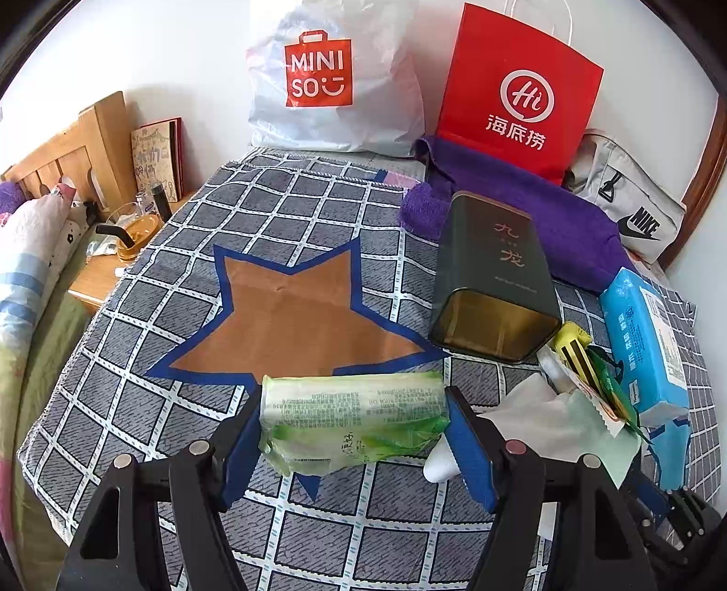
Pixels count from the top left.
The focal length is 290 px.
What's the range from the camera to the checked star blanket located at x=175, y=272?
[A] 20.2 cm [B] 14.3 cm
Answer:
A
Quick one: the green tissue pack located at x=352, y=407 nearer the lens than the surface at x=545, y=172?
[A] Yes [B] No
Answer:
A
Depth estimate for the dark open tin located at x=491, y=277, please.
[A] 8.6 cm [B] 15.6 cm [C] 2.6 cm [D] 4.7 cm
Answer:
B
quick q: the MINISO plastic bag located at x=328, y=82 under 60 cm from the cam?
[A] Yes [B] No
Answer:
A
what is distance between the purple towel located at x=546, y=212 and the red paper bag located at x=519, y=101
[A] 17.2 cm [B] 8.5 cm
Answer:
A
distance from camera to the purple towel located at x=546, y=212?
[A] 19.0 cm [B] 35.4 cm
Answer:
B
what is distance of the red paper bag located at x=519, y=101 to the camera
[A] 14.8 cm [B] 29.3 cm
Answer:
B
